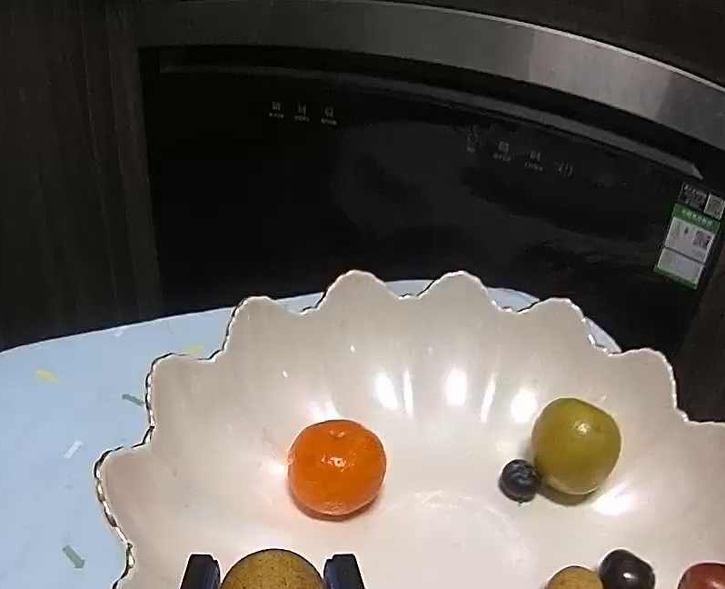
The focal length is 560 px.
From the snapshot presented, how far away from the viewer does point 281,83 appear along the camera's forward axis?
0.512 m

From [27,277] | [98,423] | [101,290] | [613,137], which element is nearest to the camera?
[98,423]

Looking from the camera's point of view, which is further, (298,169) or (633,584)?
(298,169)

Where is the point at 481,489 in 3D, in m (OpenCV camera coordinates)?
(0.062, 0.095, 0.266)

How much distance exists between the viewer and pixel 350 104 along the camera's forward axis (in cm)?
49.8

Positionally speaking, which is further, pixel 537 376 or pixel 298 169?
pixel 298 169

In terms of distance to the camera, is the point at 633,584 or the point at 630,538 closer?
the point at 633,584

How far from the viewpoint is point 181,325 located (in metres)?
0.373

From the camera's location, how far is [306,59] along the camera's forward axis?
19.56 inches

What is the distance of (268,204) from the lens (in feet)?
1.913

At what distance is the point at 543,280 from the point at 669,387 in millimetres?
242

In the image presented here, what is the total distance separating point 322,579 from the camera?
10.5 cm

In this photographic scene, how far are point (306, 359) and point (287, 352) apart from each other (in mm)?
11

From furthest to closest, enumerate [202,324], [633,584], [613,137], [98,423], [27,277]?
[27,277], [613,137], [202,324], [98,423], [633,584]

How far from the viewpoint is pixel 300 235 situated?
23.06 inches

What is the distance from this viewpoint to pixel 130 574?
0.487ft

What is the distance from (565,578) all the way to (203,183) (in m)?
0.534

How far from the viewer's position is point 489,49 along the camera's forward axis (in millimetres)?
425

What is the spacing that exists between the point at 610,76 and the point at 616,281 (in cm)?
17.8

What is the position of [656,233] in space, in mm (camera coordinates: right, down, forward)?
(251, -65, 433)

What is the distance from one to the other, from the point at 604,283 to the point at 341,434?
1.100 feet

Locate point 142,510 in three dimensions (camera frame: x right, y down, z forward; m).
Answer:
(-0.081, 0.078, 0.183)

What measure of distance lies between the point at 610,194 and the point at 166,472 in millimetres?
405
